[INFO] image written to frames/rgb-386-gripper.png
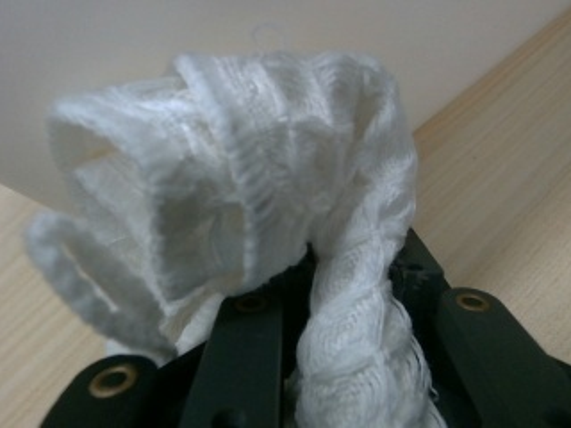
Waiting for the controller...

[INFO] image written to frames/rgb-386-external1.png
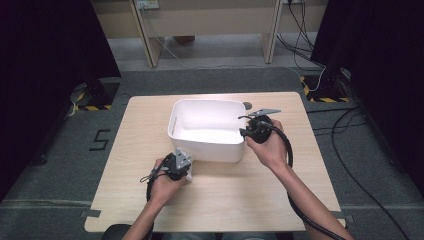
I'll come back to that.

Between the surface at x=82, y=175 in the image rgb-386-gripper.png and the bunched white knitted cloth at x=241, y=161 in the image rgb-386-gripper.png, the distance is 3 cm.
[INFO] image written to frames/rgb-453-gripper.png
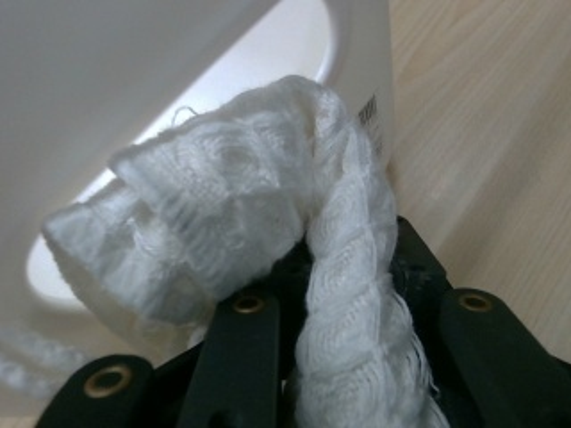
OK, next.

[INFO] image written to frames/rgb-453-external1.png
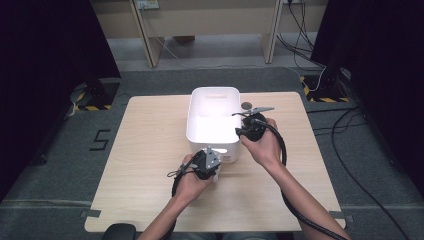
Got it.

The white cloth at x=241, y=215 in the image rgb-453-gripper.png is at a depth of 7 cm.
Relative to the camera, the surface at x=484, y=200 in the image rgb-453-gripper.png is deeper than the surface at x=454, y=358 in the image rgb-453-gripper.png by 10 cm.
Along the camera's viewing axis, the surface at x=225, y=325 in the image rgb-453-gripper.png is 7 cm out.
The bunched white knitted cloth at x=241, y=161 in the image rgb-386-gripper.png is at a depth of 6 cm.
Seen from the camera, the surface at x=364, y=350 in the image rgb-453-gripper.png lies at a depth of 6 cm.
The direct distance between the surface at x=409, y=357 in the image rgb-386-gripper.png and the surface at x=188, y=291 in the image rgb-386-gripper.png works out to 4 cm.
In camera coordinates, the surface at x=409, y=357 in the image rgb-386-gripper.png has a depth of 7 cm.
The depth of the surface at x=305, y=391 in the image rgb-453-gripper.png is 6 cm.
